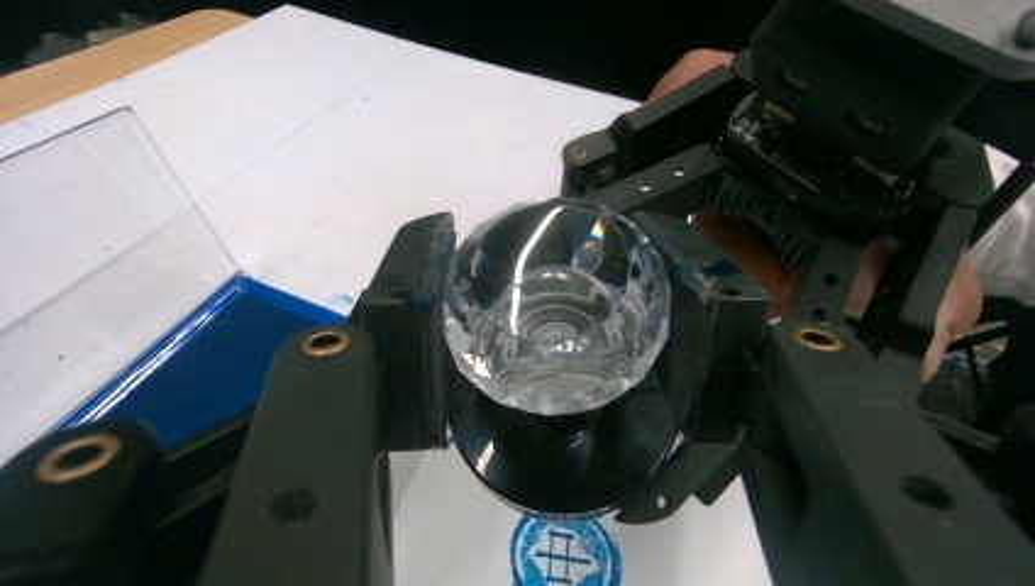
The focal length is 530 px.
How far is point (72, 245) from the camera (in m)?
0.203
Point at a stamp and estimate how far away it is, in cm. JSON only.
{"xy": [562, 550], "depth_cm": 20.1}
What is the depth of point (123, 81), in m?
0.394
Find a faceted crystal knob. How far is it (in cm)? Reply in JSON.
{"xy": [557, 294], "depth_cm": 8.6}
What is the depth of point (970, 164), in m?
0.131
